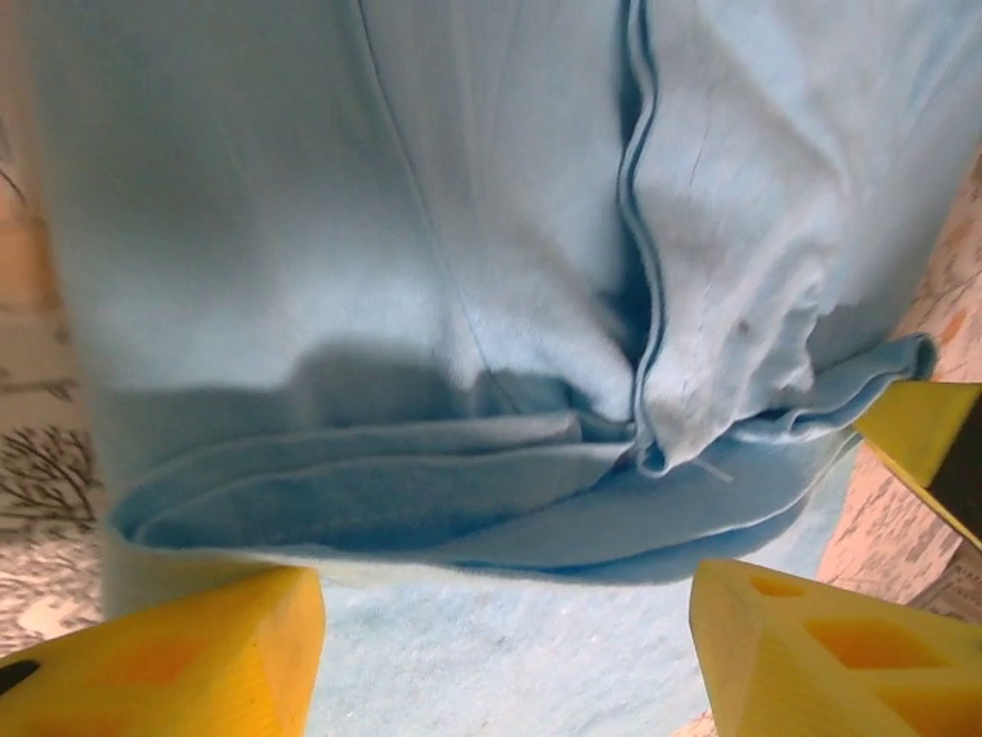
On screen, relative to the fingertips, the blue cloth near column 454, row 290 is higher.
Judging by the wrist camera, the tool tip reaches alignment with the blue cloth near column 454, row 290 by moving up.
